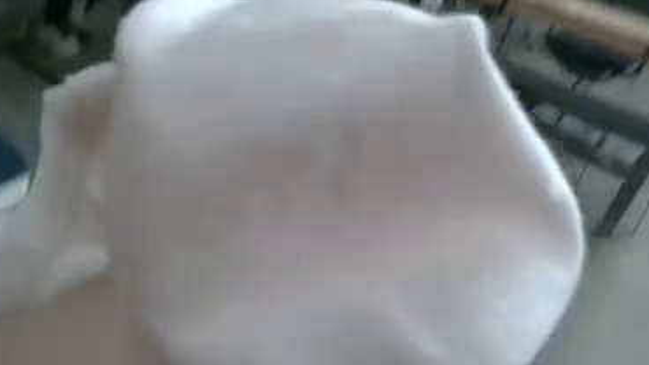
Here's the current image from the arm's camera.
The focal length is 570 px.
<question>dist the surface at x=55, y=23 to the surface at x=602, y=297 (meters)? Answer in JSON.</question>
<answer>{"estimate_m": 3.16}</answer>
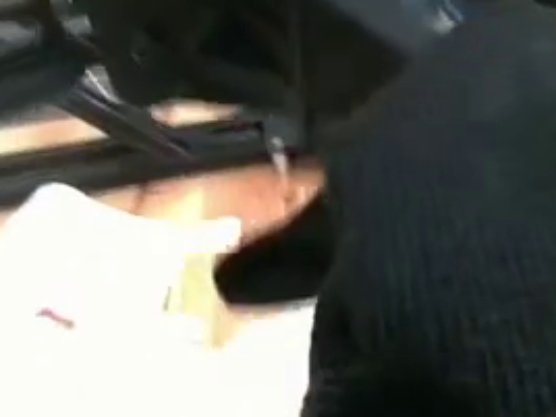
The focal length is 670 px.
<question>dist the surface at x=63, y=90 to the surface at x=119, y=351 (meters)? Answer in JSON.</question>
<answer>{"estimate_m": 0.25}</answer>
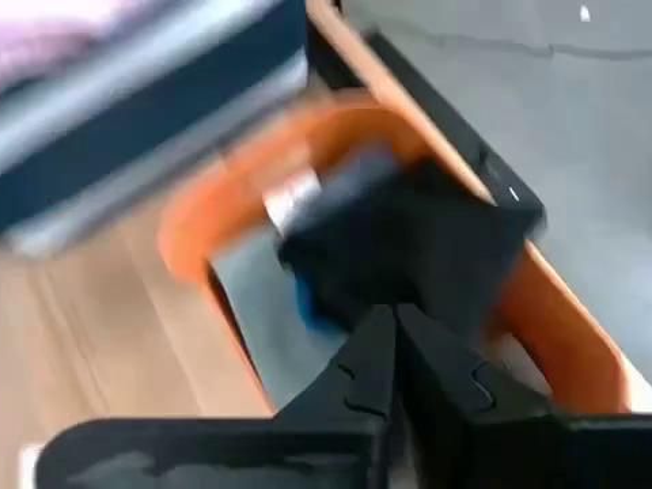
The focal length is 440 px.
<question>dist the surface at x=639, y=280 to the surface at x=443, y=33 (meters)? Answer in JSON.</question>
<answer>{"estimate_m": 0.94}</answer>
